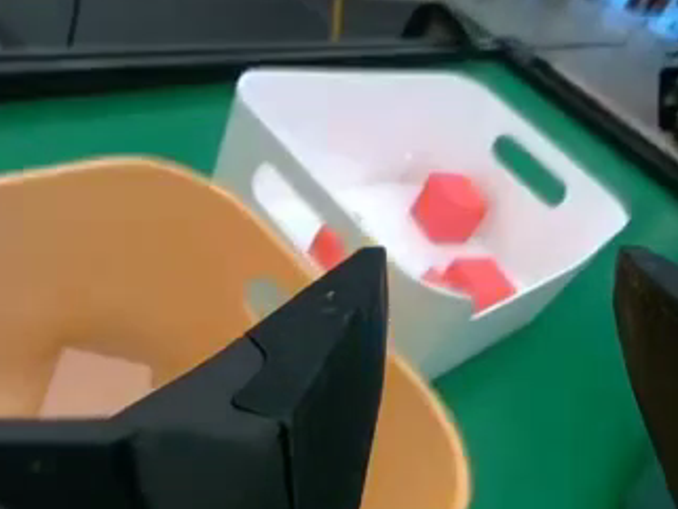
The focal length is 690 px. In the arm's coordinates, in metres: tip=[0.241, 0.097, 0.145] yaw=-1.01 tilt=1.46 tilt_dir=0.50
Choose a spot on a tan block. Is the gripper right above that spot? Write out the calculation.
Tan block: pixel (100, 383)
Going straight down, the gripper lands: below the picture
Offset right in the picture ≈ -0.060 m
Offset up in the picture ≈ 0.080 m
Picture right, in the arm's axes = (cos(yaw), sin(yaw)) = (cos(-1.01), sin(-1.01)) = (0.532, -0.847)
Picture up, in the arm's axes = (-sin(yaw), cos(yaw)) = (0.847, 0.532)
Move = offset right · picture right + offset up · picture up = -0.060 · (0.532, -0.847) + 0.080 · (0.847, 0.532) = (0.036, 0.093) m
New position = tip + move = (0.241, 0.097) + (0.036, 0.093) = (0.277, 0.190) m
Length of the move = √(0.036² + 0.093²) = 0.100 m
Lined up (within 0.02 m)? 0.100 ≥ 0.02, so no
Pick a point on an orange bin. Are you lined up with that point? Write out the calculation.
Orange bin: pixel (70, 277)
Going straight down, the gripper lands: below the picture
Offset right in the picture ≈ -0.083 m
Offset up in the picture ≈ 0.092 m
Picture right, in the arm's axes = (cos(yaw), sin(yaw)) = (cos(-1.01), sin(-1.01)) = (0.532, -0.847)
Picture up, in the arm's axes = (-sin(yaw), cos(yaw)) = (0.847, 0.532)
Move = offset right · picture right + offset up · picture up = -0.083 · (0.532, -0.847) + 0.092 · (0.847, 0.532) = (0.034, 0.119) m
New position = tip + move = (0.241, 0.097) + (0.034, 0.119) = (0.275, 0.216) m
Length of the move = √(0.034² + 0.119²) = 0.124 m
Lined up (within 0.02 m)? 0.124 ≥ 0.02, so no
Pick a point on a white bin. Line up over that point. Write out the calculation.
White bin: pixel (567, 237)
Going straight down, the gripper lands: below the picture
Offset right in the picture ≈ 0.130 m
Offset up in the picture ≈ 0.246 m
Picture right, in the arm's axes = (cos(yaw), sin(yaw)) = (cos(-1.01), sin(-1.01)) = (0.532, -0.847)
Picture up, in the arm's axes = (-sin(yaw), cos(yaw)) = (0.847, 0.532)
Move = offset right · picture right + offset up · picture up = 0.130 · (0.532, -0.847) + 0.246 · (0.847, 0.532) = (0.278, 0.021) m
New position = tip + move = (0.241, 0.097) + (0.278, 0.021) = (0.519, 0.118) m
Length of the move = √(0.278² + 0.021²) = 0.279 m
Lined up before moving (within 0.02 m)? 0.279 ≥ 0.02, so no
